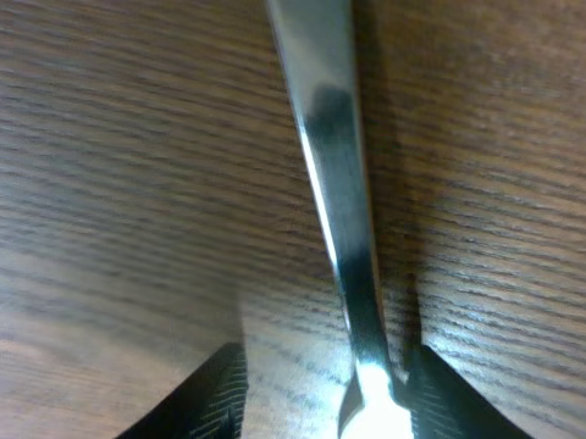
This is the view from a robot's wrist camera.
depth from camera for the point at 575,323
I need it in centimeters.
About 9.2 cm from the camera.
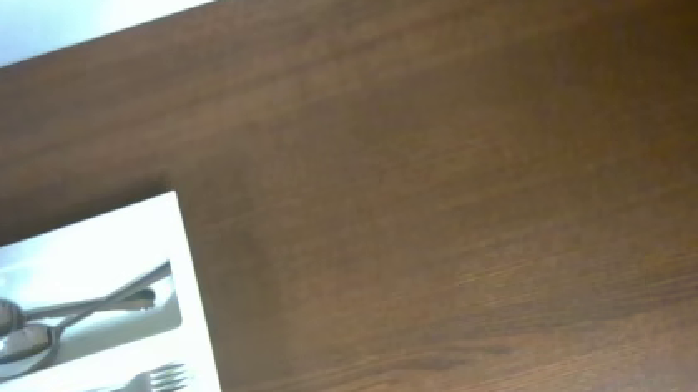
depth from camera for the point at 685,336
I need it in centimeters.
About 42.3 cm from the camera.
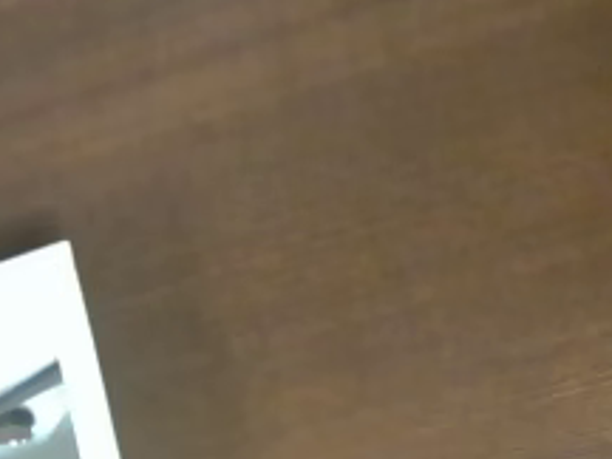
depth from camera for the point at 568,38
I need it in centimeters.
About 51.5 cm from the camera.
